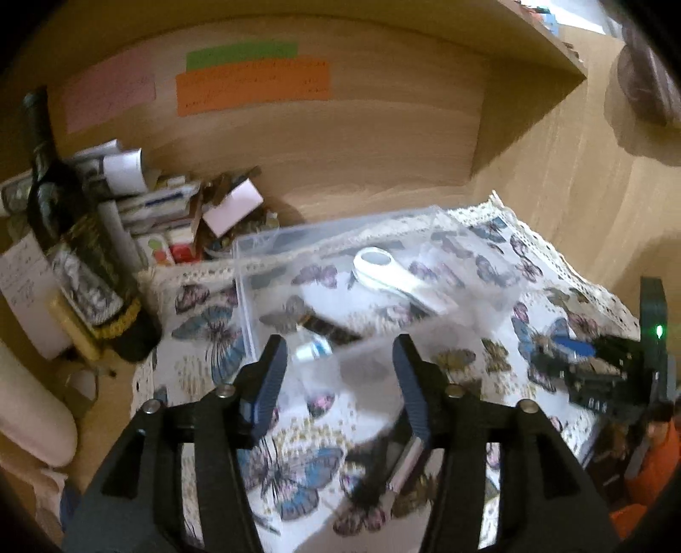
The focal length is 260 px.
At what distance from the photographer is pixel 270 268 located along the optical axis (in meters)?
0.310

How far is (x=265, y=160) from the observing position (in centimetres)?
33.1

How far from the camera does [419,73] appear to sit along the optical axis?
31.2 centimetres

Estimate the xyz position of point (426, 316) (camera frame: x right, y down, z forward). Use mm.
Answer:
(94, 45, 273)

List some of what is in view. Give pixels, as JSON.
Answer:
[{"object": "clear plastic box", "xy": [383, 272]}, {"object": "dark bottle", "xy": [72, 238]}, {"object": "small white-and-blue bottle", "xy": [315, 349]}]

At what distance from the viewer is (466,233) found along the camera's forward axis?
27.8 centimetres

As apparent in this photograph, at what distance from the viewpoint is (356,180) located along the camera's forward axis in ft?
1.332

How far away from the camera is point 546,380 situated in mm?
199

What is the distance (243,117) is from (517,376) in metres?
0.444

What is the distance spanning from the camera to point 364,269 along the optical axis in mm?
282

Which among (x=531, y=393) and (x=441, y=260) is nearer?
(x=531, y=393)

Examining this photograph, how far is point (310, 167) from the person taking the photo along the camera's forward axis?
363mm

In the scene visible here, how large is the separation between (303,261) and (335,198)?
0.459ft

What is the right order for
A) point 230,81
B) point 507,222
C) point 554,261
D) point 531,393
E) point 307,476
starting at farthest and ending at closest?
1. point 507,222
2. point 554,261
3. point 230,81
4. point 531,393
5. point 307,476

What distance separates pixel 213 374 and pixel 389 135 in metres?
0.406

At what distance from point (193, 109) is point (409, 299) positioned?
1.159ft

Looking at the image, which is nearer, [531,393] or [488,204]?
[531,393]

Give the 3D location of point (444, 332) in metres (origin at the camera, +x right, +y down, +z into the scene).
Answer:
(0.086, 0.047, 0.201)
